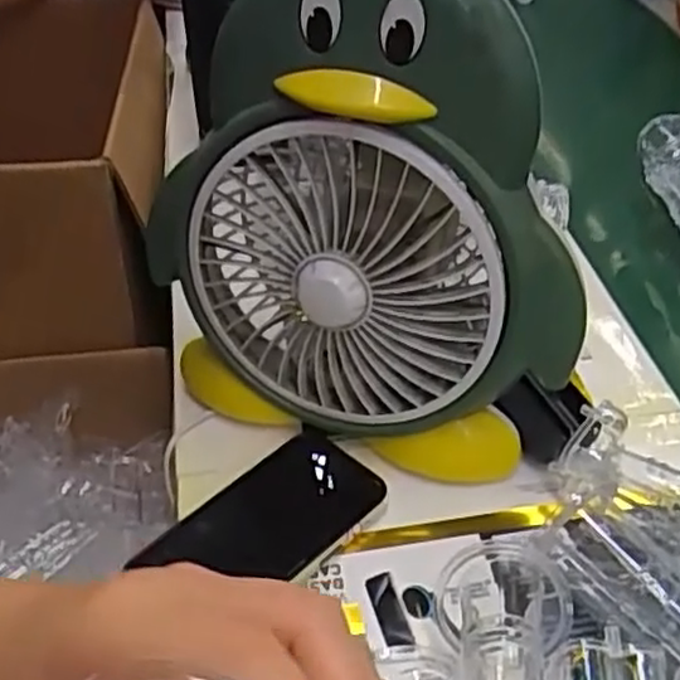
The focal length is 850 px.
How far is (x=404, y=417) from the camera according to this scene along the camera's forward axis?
1.655 feet

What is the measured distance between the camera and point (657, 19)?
117.0cm

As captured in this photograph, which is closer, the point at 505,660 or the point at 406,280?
the point at 505,660

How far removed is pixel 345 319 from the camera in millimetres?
467

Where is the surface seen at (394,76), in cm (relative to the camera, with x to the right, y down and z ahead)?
(2.6, -12.7, 41.0)

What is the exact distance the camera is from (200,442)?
1.828 feet

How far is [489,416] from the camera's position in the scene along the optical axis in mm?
518

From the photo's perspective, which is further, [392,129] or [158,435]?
[158,435]

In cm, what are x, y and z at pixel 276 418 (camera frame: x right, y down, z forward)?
(-4.1, 5.1, 55.2)

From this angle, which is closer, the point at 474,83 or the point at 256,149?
the point at 474,83

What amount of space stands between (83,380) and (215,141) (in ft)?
1.431

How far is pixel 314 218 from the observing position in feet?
1.598

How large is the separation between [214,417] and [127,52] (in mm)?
648

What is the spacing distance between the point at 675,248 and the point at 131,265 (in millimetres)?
485

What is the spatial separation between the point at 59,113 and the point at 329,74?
73.3cm

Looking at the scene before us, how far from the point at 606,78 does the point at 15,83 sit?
84.0cm

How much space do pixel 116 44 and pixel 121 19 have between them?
0.103 feet

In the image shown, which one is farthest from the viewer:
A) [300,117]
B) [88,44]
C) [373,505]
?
[88,44]

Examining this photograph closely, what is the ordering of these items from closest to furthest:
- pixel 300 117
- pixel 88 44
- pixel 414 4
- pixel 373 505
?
pixel 414 4
pixel 300 117
pixel 373 505
pixel 88 44

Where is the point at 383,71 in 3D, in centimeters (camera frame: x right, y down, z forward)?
(2.1, -13.0, 41.2)

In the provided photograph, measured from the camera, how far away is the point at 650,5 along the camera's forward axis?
1183 mm

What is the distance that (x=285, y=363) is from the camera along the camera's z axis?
573 mm

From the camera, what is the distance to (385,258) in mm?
452
